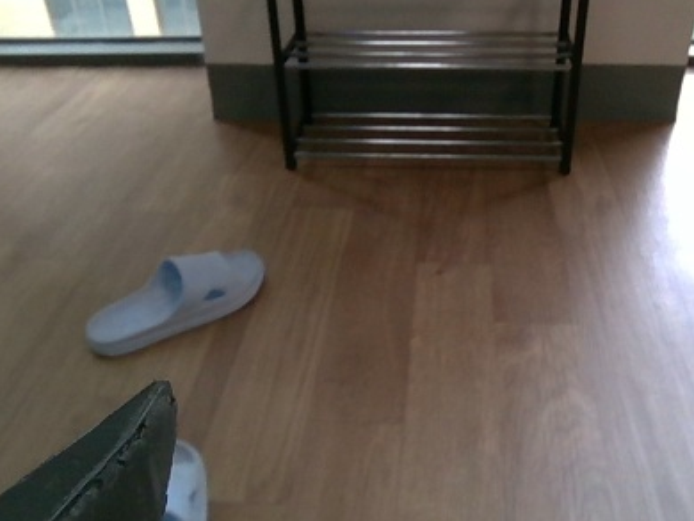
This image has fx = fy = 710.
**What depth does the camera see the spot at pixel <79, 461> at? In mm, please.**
83

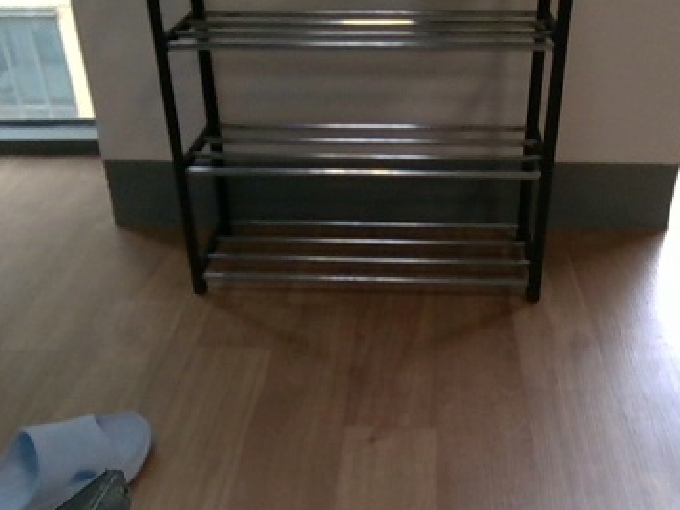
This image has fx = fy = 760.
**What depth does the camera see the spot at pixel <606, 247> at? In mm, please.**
1256

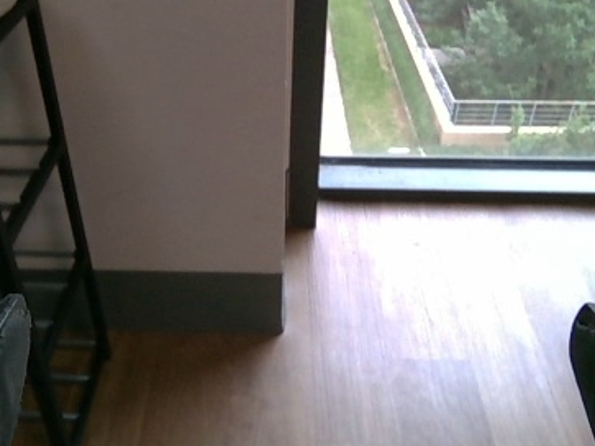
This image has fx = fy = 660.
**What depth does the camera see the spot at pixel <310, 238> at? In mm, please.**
1093

